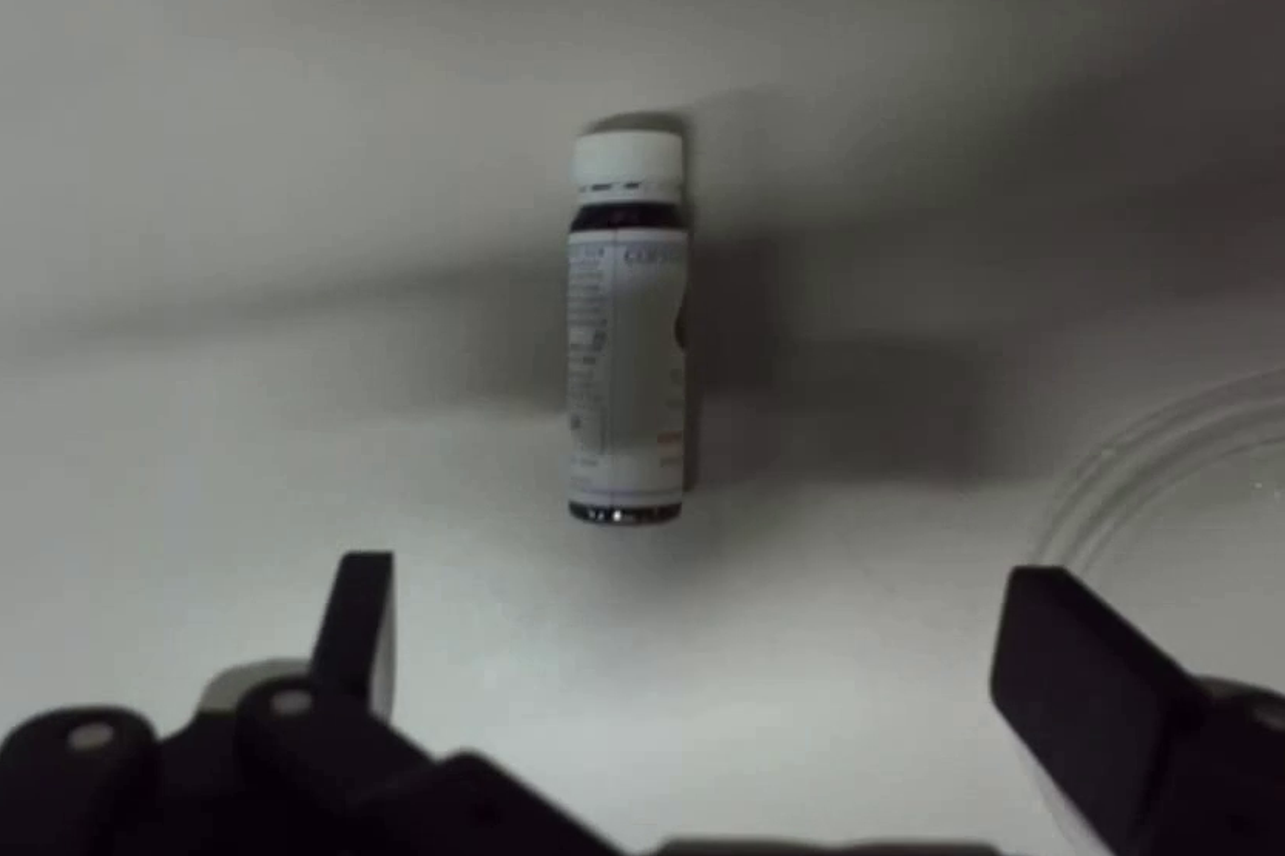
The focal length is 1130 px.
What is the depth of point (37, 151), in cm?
26.0
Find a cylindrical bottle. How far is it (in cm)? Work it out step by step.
Pixel: (628, 360)
Opposite edges: (628, 114), (628, 523)
Size in the image = 523 − 114 = 409 px
Real size ≈ 8.7 cm
Depth = focal length × real size ÷ size in the image = 1130 × 8.7 ÷ 409 = 24.0 cm
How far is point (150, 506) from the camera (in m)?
0.27
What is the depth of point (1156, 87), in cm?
22.4
